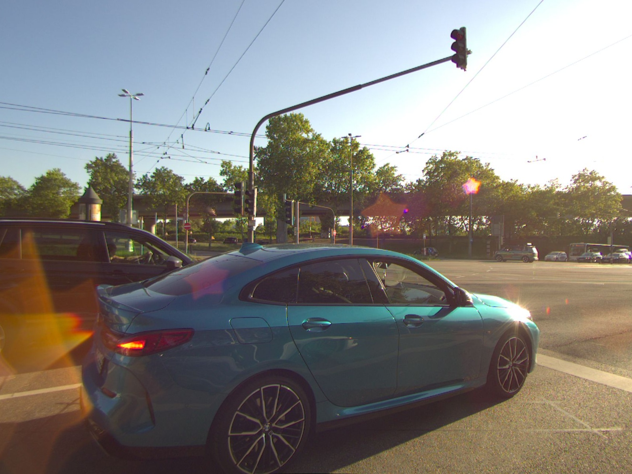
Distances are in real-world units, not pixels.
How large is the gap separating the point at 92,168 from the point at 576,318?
250 ft

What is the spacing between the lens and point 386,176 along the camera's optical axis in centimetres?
7548

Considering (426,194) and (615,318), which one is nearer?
(615,318)

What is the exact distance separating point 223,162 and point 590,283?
46182mm

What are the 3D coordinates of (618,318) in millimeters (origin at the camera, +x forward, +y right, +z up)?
(8016, 6250, -1610)

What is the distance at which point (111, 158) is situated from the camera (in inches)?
2682

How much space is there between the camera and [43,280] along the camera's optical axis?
4.40 metres

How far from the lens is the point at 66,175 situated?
248 feet

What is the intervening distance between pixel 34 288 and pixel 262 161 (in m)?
46.2

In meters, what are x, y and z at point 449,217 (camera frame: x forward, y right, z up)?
(68.10, 23.35, 3.22)

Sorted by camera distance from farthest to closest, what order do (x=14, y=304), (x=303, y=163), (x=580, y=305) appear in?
(x=303, y=163), (x=580, y=305), (x=14, y=304)

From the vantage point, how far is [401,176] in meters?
77.4

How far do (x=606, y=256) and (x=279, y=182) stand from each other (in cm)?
4137

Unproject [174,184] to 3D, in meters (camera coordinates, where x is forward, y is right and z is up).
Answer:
(75.71, -27.47, 9.86)

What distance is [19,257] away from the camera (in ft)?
14.9

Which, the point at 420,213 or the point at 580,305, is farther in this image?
the point at 420,213

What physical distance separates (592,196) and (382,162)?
4230 cm

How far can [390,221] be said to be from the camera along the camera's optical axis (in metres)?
74.3

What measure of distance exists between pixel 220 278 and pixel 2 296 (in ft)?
11.2

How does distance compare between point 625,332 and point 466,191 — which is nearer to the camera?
point 625,332

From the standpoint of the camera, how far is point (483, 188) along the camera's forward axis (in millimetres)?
65814

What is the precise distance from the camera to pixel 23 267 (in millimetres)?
4367

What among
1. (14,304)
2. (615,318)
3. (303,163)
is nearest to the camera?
(14,304)
